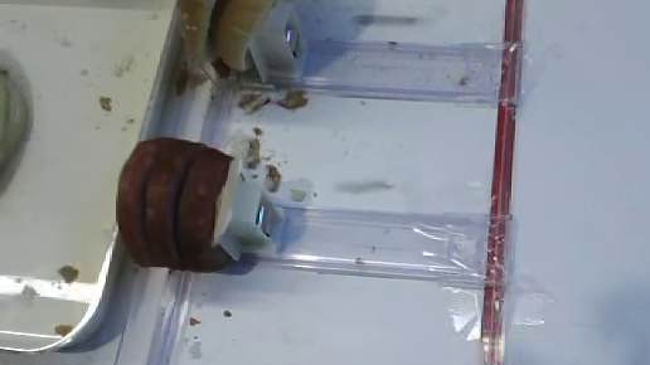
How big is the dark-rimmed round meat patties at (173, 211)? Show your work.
True size ≈ 6.1 cm
Opposite edges: (173, 268), (175, 138)
Apparent size = √((175 - 173)² + (268 - 138)²) = 130 px
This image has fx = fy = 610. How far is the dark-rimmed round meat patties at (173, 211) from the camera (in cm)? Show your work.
Depth = focal length × true size / apparent size = 610 × 6.1 / 130 = 28.6 cm
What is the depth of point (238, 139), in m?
0.354
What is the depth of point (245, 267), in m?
0.329
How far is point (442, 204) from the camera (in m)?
0.334
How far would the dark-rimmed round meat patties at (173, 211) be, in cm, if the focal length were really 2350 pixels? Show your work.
Depth = focal length × true size / apparent size = 2350 × 6.1 / 130 = 110.3 cm
